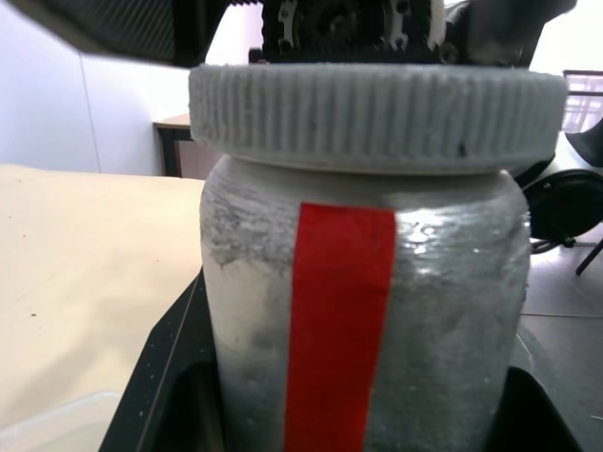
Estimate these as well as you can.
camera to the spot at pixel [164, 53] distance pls 9.2 cm
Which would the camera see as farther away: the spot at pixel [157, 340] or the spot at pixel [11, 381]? the spot at pixel [11, 381]
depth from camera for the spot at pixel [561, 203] 25.1 cm
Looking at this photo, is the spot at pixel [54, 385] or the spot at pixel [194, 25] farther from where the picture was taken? the spot at pixel [54, 385]
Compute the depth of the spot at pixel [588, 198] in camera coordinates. 24.8 cm
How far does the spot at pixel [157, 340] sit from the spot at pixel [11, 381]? 31.0 cm
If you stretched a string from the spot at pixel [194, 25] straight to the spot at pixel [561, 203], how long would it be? 25.6 cm
